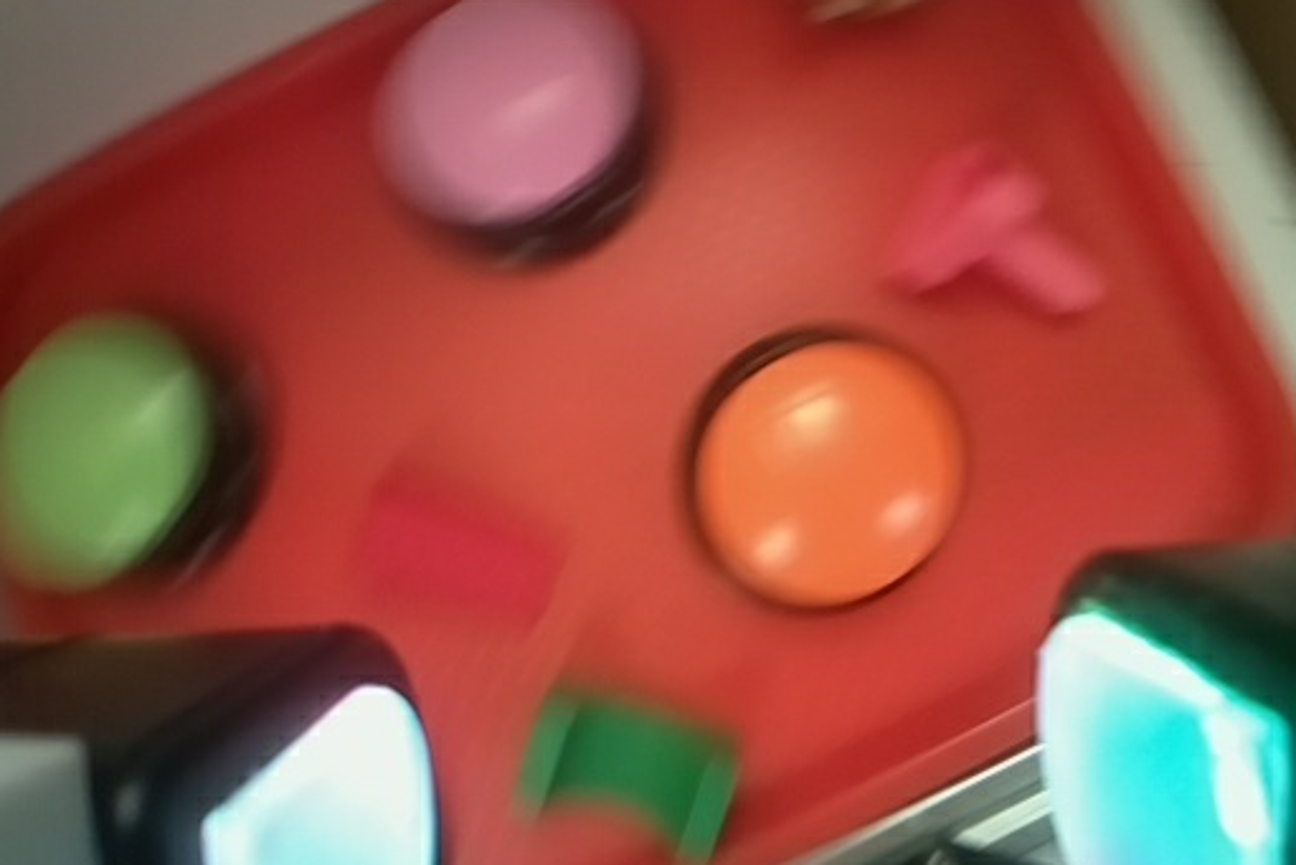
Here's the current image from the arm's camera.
For someone being photographed and looking back at this camera, is the red tray located at 1132,422 on their right or left? left
To close the gap between the small pink toy bolt located at 975,216 and the pink button located at 513,97 by moving only the pink button located at 513,97, which way should the arm slide it in the image, left or right? right
Starting a slow upward pan at the bottom of the picture, which would a viewer see before the other: the pink button located at 513,97 or the orange button located at 828,460? the orange button
Laying a cloth over one half of the frame, right or left, which half leaves the part of the red tray located at 1132,422 uncovered? left
If a vertical line is drawn on the image halfway between the pink button located at 513,97 and the orange button located at 828,460, is the orange button located at 828,460 to its left or right? right
